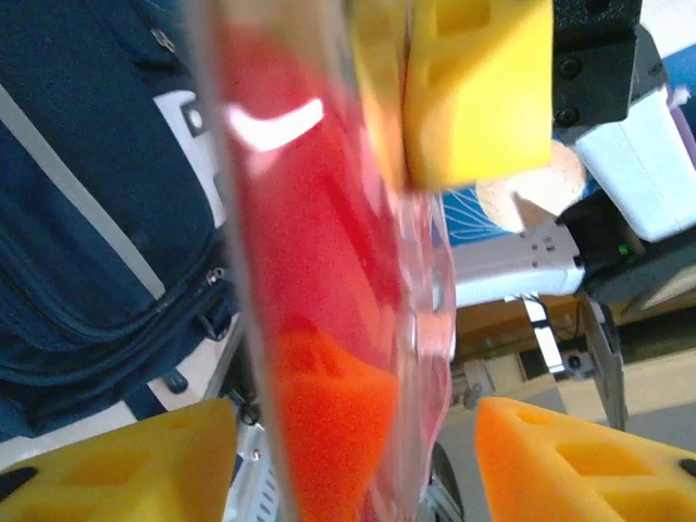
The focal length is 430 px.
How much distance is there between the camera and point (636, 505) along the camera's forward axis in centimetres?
5.9

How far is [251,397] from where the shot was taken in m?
0.420

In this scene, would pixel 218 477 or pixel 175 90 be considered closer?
pixel 218 477

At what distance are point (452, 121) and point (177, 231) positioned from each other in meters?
0.258

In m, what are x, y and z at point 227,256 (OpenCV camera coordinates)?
(-0.101, -0.002, 0.356)

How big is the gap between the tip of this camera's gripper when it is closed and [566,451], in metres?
0.042

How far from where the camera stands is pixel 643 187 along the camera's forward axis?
286mm

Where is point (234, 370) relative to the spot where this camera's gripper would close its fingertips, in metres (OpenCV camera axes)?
(-0.113, 0.074, 0.321)

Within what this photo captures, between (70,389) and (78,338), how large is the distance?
0.090 feet

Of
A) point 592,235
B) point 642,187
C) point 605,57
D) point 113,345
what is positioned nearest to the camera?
point 605,57

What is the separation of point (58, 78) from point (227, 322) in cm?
20.8

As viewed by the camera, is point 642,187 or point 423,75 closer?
point 423,75

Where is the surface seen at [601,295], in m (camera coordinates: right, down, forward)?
(0.225, 0.033, 0.377)

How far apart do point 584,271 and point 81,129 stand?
39.8 cm

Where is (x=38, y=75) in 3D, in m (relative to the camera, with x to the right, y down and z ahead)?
(-0.165, -0.097, 0.225)

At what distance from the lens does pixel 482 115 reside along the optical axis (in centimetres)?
7.3

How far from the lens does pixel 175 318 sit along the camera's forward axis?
28.6 centimetres

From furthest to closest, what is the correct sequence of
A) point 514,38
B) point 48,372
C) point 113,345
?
point 113,345, point 48,372, point 514,38

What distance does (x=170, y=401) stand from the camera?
338mm

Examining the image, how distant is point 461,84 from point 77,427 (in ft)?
0.997

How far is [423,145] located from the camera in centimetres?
7.1

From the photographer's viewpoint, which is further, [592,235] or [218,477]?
[592,235]

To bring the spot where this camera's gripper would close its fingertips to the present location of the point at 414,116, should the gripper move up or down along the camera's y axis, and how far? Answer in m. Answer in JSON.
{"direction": "up", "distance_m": 0.058}

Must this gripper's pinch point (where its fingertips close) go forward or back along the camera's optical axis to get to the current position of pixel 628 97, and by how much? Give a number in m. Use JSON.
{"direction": "forward", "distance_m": 0.031}

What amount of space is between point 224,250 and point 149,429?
0.285 m

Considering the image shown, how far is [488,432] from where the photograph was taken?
0.086 m

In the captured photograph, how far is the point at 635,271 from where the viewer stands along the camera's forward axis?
356 millimetres
